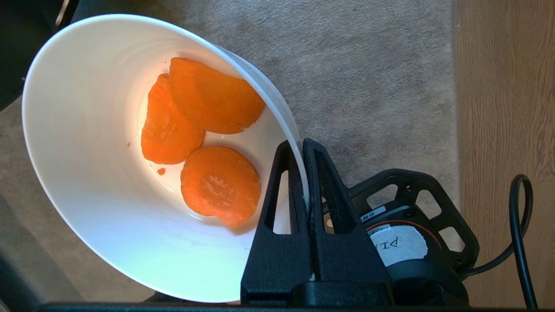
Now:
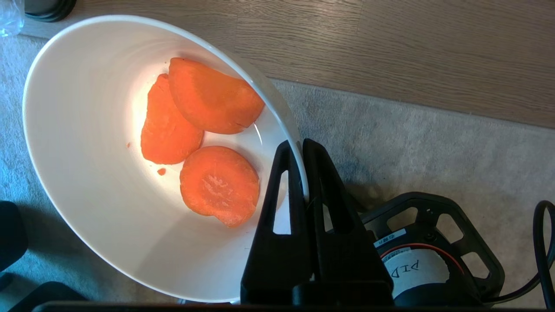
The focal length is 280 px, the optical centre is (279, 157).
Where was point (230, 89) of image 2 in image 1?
moved
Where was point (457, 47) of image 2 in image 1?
[534, 81]
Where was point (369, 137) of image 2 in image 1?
[417, 135]
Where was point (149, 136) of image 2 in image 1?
moved
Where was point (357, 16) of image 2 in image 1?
[466, 13]
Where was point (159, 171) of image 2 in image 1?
moved
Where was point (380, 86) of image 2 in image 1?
[451, 91]
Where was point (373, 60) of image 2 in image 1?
[458, 63]
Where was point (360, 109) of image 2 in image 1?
[423, 106]
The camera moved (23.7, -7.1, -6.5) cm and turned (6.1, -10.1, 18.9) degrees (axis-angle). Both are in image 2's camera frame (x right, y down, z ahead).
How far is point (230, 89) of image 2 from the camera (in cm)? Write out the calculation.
In image 1: it moved, so can't triangulate
Depth by eye ≈ 12.1 cm
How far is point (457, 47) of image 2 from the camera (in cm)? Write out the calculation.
In image 1: (534, 81)
Lens distortion: small
With the camera's turn undone = (534, 81) rotated by (-6.1, 10.1, -18.9) degrees = (584, 3)
Disparity in x = 584 − 457 = 127 px
Pixels from centre = 584 − 279 = 305 px
Depth = (focal length × move right − pixels from centre × move ahead) / disparity = (280 × 23.7 − 305 × (-6.5)) / 127 = (6636 − (-1982.5)) / 127 = 8618.5 / 127 = 67.9 cm
